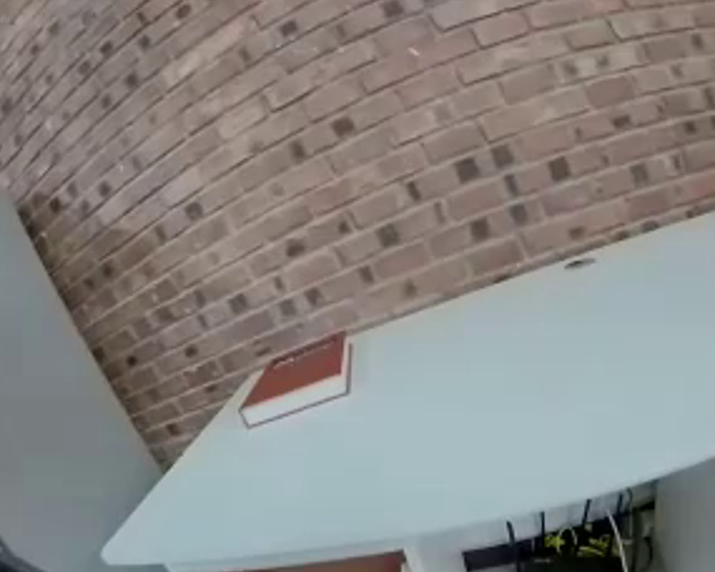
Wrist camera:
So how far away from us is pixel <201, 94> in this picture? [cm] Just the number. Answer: 81
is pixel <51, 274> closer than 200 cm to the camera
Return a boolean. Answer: true
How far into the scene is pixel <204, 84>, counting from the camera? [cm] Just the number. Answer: 81
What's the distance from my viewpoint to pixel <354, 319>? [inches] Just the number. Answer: 34
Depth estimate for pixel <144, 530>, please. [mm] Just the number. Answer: 335
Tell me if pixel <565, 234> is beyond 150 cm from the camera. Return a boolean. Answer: false
